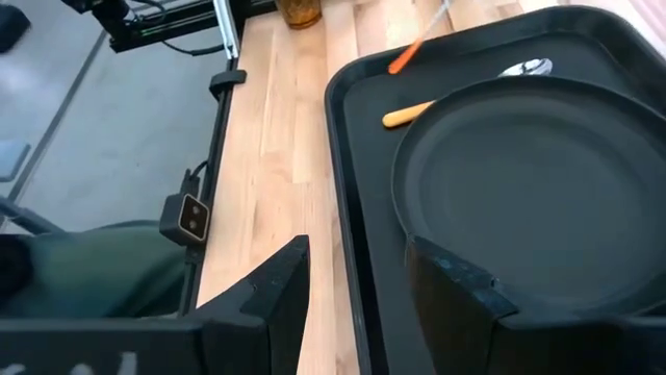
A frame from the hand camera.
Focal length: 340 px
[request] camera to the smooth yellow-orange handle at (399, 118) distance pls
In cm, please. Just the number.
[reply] 40.4
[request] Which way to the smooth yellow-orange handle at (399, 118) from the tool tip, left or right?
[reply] right
